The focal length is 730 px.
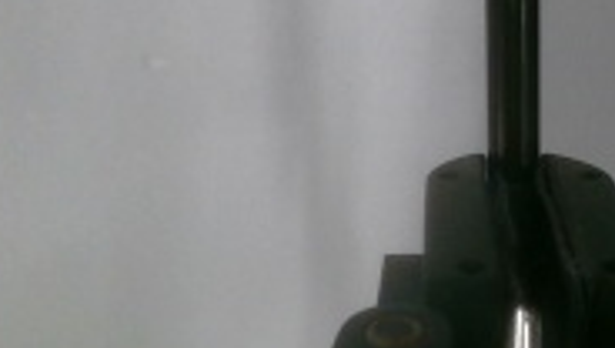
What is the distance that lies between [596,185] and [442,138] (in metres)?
0.058

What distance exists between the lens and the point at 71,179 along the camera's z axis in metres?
0.153

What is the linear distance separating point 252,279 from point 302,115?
3.5 centimetres

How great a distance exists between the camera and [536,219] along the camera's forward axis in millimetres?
92

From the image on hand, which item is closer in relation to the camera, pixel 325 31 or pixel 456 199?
pixel 456 199

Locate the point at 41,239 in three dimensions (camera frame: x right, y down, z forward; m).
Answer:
(-0.051, 0.013, 0.155)

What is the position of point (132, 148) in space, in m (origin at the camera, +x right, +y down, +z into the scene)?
(-0.034, -0.005, 0.152)

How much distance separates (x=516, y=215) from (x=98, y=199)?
90mm

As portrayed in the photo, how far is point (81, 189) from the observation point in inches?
6.04

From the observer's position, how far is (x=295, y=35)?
0.488 ft

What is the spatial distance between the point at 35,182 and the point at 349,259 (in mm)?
63

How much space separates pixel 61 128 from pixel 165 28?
0.028 metres

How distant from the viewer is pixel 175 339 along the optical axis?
0.155m

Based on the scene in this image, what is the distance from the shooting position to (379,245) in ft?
0.496

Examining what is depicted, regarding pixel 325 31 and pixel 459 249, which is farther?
pixel 325 31

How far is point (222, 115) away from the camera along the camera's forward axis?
151 millimetres

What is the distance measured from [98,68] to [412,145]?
0.063m

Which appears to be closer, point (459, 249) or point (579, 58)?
point (459, 249)

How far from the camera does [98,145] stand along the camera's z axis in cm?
15.3

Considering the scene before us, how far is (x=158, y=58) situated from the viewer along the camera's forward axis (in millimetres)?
151

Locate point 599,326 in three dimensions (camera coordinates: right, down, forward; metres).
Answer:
(0.031, 0.016, 0.072)
